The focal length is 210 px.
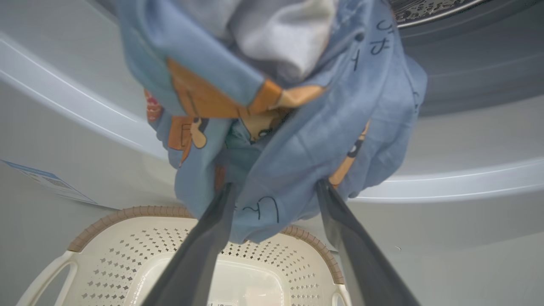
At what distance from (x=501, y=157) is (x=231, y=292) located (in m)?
0.35

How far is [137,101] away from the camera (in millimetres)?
161

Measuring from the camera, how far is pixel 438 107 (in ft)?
0.47

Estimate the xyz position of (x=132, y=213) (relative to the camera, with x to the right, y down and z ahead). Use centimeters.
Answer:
(-15.5, 5.7, 22.8)

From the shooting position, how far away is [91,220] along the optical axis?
0.30 m

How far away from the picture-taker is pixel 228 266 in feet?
1.06

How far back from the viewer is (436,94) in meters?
0.14

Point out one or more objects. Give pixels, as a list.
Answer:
- steel drum (425, 7)
- clothes (272, 128)

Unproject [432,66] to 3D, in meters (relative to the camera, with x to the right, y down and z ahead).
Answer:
(0.098, -0.058, 0.123)

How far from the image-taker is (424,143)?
0.16m

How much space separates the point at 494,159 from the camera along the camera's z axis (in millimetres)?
156

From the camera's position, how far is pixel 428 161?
6.67 inches
